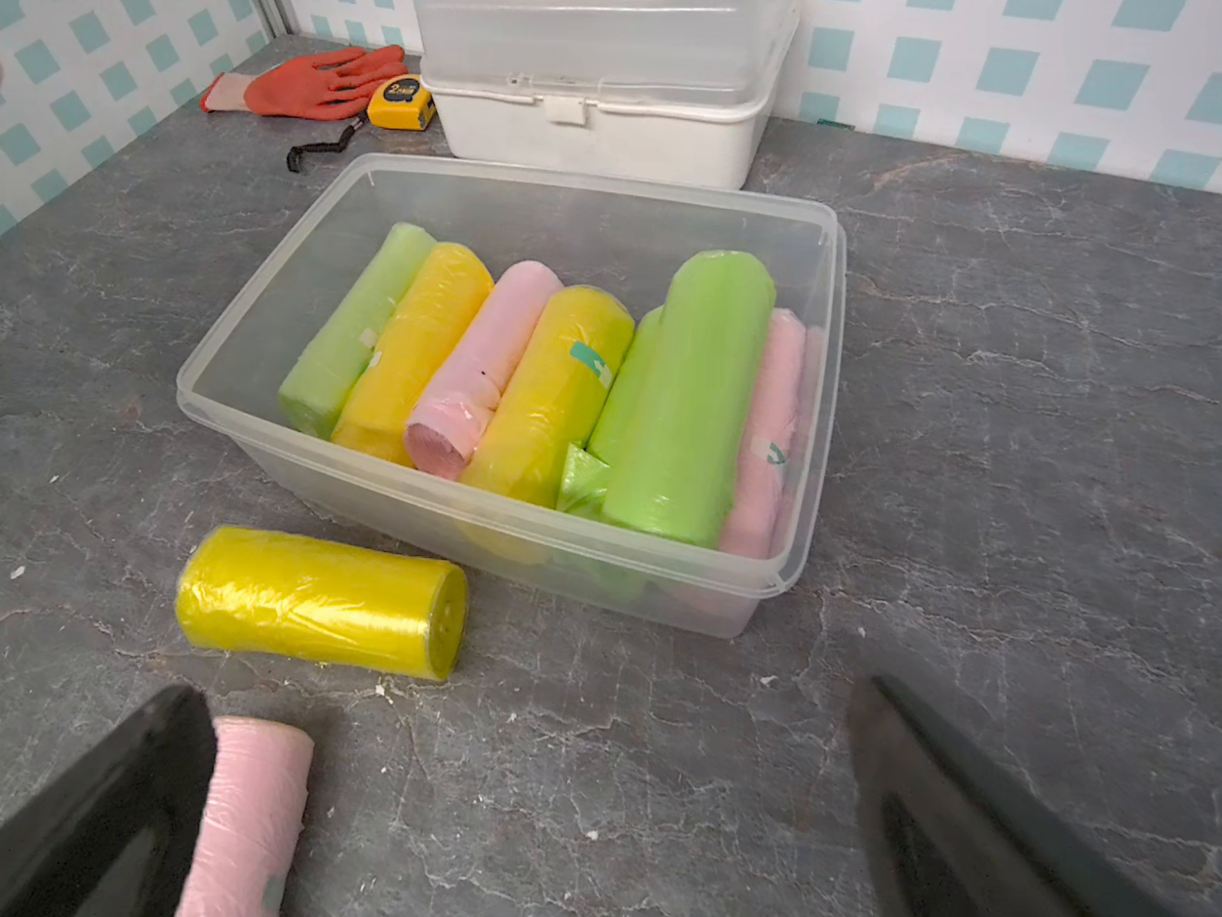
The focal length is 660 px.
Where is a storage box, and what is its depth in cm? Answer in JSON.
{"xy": [606, 228], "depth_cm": 39.8}
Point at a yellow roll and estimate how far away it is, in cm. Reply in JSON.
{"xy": [306, 598], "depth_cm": 29.4}
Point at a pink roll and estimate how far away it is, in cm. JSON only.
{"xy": [462, 395], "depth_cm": 33.8}
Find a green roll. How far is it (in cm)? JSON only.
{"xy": [319, 383], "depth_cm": 37.2}
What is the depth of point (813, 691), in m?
0.284
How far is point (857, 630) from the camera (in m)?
0.296
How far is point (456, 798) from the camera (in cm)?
27.9
